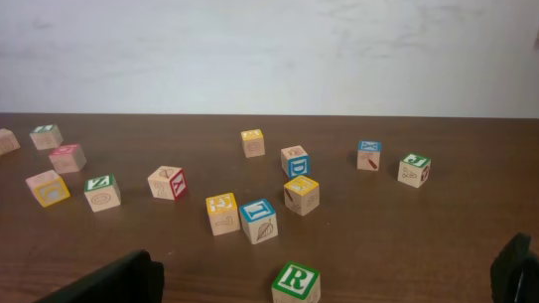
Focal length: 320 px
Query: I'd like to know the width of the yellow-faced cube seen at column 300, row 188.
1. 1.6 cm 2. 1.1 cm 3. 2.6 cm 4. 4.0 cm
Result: 4
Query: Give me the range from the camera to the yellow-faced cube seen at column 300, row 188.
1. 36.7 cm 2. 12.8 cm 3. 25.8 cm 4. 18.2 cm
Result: 1
